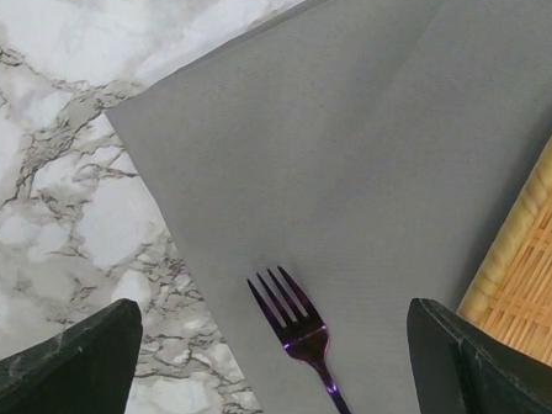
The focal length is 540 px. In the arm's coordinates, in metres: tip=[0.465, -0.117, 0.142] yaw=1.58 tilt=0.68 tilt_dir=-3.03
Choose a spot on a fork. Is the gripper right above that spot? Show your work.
Fork: pixel (298, 324)
Spot straight below the gripper: (303, 237)
Error right in the picture ≈ -0.002 m
Error up in the picture ≈ -0.045 m
Picture right, in the arm's axes = (cos(yaw), sin(yaw)) = (cos(1.58), sin(1.58)) = (-0.009, 1.000)
Picture up, in the arm's axes = (-sin(yaw), cos(yaw)) = (-1.000, -0.009)
Move = error right × picture right + error up × picture up = -0.002 × (-0.009, 1.000) + (-0.045) × (-1.000, -0.009) = (0.045, -0.002) m
Target = tip + move = (0.465, -0.117) + (0.045, -0.002) = (0.510, -0.119) m
Distance to move = √(0.045² + (-0.002)²) = 0.045 m
Lined up (within 0.02 m)? 0.045 ≥ 0.02, so no
